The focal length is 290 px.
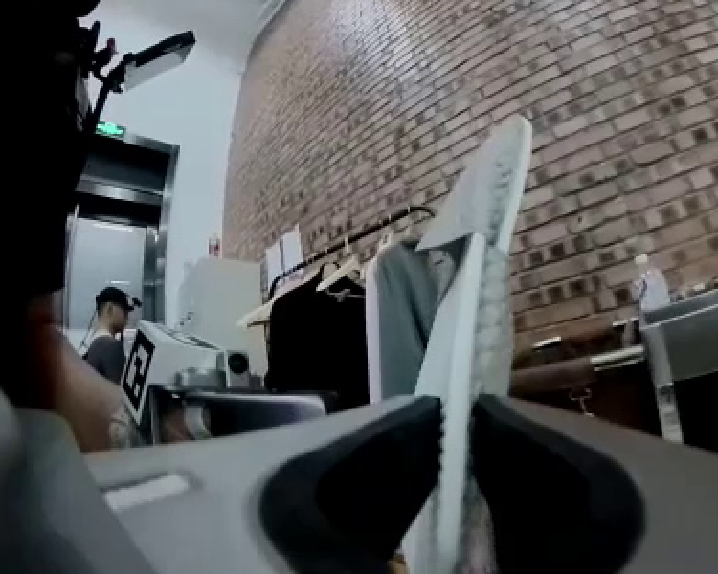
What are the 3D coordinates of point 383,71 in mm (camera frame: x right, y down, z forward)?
(62, -1135, 1323)

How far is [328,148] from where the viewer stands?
5.332 feet

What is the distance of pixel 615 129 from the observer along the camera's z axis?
0.55 m

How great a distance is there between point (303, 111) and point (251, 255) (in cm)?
113.6

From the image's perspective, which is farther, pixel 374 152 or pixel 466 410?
pixel 374 152

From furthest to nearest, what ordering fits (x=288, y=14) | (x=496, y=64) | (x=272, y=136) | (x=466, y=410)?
(x=288, y=14) > (x=272, y=136) > (x=496, y=64) > (x=466, y=410)

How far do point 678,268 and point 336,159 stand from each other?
1.61 m

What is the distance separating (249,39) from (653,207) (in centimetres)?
500.9

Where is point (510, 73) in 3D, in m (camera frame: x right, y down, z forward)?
(0.506, -0.800, 0.799)

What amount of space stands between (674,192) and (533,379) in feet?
2.26

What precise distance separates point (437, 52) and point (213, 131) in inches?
113.82

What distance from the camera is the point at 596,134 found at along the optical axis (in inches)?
23.31

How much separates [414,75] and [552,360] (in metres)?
1.35

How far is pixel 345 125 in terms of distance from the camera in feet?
4.99

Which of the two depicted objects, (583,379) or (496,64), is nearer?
(583,379)

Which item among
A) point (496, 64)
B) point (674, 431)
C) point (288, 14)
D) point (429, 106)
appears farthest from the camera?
point (288, 14)

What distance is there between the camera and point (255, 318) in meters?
1.26

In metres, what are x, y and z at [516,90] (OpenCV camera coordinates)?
(0.515, -0.708, 0.785)

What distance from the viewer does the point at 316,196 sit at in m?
1.67

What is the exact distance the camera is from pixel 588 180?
0.62m

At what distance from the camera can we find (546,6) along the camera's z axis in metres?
0.66

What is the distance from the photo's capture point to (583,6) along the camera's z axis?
55.5 cm

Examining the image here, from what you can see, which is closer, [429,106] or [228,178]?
[429,106]
